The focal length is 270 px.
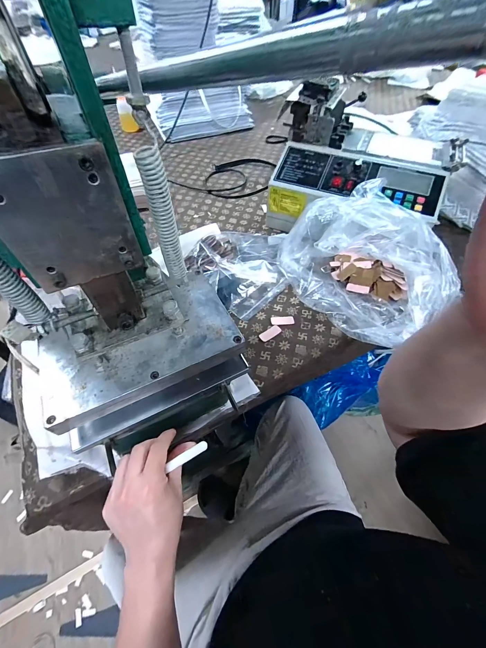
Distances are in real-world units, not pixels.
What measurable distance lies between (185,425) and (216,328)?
0.19 m

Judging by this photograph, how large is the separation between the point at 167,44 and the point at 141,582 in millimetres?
1533

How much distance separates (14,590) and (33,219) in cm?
128.7

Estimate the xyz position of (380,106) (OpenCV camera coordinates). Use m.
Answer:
(0.660, -1.041, 1.290)

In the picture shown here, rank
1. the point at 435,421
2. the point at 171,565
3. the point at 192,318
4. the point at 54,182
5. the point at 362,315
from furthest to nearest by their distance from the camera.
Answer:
the point at 362,315 → the point at 192,318 → the point at 171,565 → the point at 435,421 → the point at 54,182

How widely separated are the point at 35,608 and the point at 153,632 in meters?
0.99

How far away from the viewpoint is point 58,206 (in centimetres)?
22.2

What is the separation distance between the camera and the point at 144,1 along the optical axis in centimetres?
89.1

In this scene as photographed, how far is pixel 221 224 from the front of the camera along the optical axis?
79.8 cm

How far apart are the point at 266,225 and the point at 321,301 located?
12.31 inches

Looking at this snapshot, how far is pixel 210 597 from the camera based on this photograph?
450 millimetres

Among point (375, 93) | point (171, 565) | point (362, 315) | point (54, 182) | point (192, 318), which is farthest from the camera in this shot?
point (375, 93)

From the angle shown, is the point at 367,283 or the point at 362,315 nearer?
the point at 362,315

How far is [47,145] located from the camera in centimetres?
19.6

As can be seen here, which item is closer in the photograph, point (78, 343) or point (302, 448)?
point (78, 343)

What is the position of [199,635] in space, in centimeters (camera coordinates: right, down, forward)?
(-6.7, 48.6, 42.0)

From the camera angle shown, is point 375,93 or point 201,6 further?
point 375,93

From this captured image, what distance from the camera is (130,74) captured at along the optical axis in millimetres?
208

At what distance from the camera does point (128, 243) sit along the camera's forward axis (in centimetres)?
27.3

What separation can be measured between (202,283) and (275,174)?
404 mm

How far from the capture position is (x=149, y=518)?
0.995 feet

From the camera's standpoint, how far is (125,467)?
33.3 cm

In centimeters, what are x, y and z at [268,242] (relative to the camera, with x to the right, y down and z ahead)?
(7.2, -22.8, 75.3)
